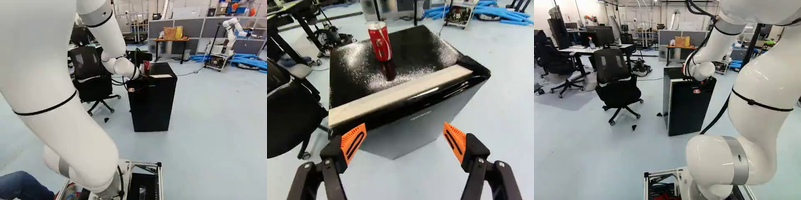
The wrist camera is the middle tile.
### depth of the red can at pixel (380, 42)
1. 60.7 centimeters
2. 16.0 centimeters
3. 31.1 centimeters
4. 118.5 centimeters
3

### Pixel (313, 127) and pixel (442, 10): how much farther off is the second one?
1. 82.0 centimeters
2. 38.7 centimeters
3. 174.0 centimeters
3

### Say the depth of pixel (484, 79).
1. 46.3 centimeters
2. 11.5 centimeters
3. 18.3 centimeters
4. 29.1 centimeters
4

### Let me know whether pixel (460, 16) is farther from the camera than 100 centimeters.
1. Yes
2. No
1

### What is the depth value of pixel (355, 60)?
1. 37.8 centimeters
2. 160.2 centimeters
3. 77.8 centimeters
1

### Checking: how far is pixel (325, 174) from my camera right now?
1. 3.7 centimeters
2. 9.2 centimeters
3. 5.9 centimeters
2

